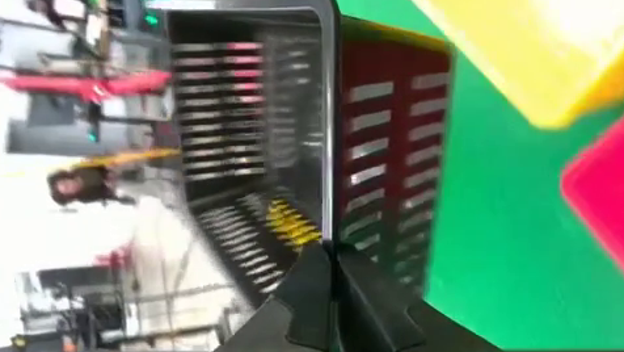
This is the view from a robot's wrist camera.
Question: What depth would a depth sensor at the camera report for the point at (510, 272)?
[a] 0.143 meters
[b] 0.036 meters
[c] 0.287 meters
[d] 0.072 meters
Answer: [c] 0.287 meters

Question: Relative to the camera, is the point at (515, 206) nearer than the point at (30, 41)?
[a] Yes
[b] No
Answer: [a] Yes

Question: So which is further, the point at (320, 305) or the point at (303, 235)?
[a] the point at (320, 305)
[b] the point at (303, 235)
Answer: [b] the point at (303, 235)

